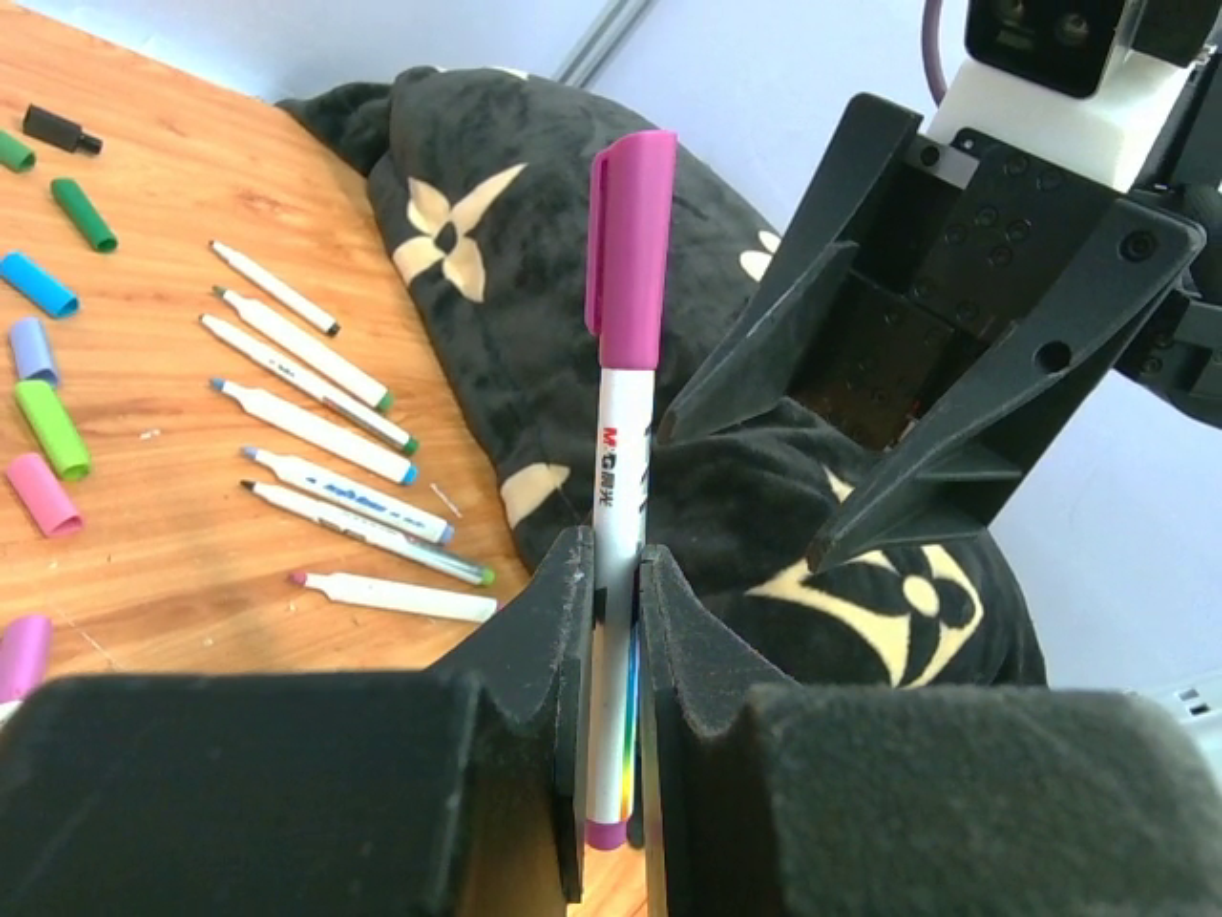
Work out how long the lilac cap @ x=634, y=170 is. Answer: That's around 0.04 m.
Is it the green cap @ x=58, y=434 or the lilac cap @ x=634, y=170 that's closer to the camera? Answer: The lilac cap is nearer the lens.
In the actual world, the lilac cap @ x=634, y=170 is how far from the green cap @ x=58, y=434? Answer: It's about 0.27 m.
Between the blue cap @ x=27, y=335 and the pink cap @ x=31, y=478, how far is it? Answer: roughly 0.07 m
